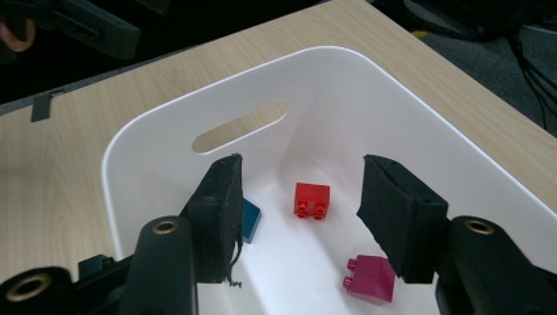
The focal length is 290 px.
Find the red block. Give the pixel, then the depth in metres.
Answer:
[311, 197], 0.259 metres

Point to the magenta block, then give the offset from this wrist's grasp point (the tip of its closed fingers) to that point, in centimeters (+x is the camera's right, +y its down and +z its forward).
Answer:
[371,278], offset (6.6, 8.8, 11.3)

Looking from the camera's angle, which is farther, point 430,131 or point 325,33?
point 325,33

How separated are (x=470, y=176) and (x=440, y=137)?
0.091 ft

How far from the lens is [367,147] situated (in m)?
0.236

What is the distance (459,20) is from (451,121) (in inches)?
58.81

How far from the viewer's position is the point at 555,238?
0.443ft

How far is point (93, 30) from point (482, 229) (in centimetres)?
20.5

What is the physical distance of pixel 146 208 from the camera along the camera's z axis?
0.180 meters

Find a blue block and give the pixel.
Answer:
[251,218]

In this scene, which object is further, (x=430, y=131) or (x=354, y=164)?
(x=354, y=164)

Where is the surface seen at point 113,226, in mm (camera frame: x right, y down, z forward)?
(-76, 32, 132)

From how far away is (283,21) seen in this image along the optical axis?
47.4 cm

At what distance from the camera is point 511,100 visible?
1.232 metres

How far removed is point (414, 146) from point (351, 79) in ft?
0.216

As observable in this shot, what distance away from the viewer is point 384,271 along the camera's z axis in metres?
0.224

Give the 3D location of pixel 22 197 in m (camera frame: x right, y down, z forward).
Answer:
(-0.276, 0.043, 0.307)

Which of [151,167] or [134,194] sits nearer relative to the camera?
[134,194]

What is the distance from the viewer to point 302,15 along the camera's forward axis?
0.483m

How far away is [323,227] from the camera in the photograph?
0.277 m
